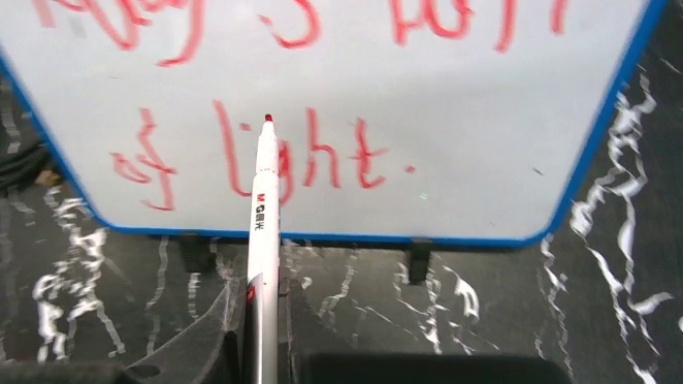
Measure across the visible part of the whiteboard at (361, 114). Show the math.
True size ≈ 29.6 cm
Edge pixels: (31, 114), (611, 114)
Apparent size = 611 - 31 = 580 px
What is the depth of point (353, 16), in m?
0.185
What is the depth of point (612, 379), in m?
0.272
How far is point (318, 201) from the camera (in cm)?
26.7
